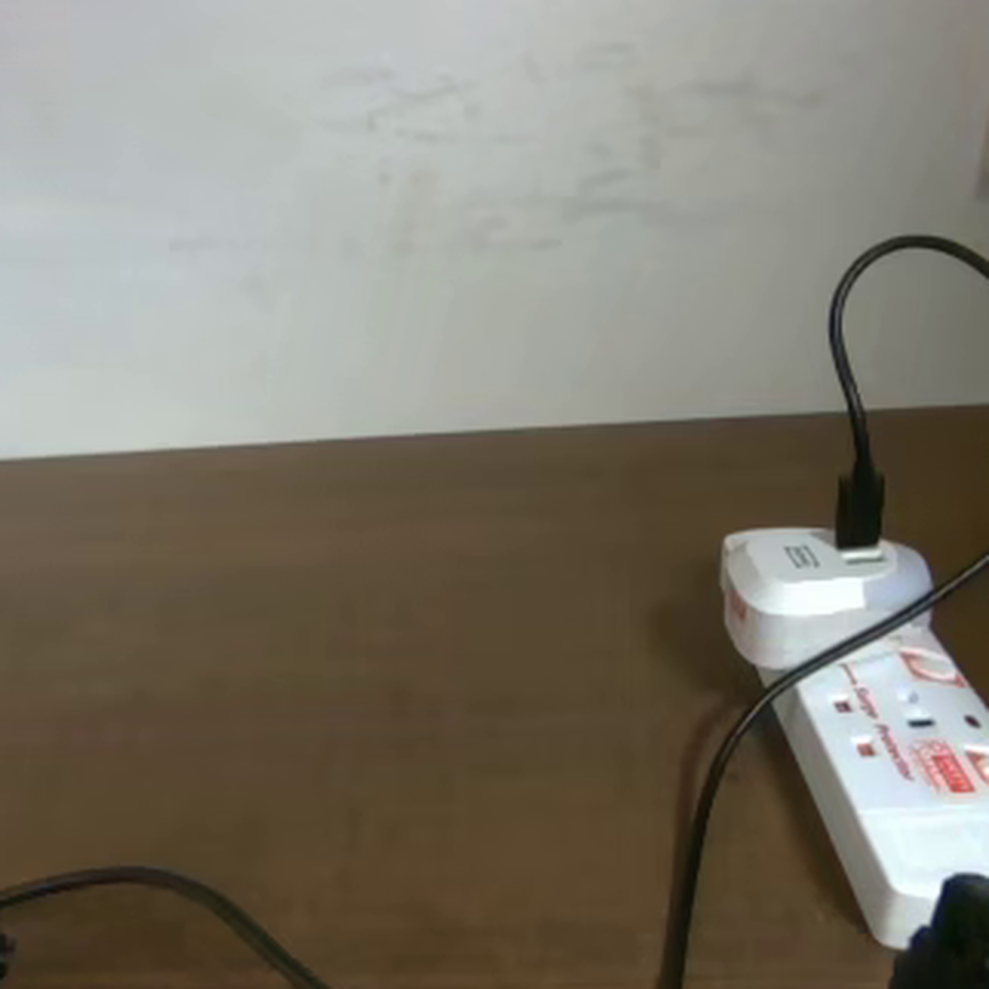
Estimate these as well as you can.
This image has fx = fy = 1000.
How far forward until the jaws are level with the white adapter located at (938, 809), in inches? 6.5 inches
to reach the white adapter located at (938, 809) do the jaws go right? Yes
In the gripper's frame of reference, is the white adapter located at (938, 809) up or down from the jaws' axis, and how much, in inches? 4.8 inches down
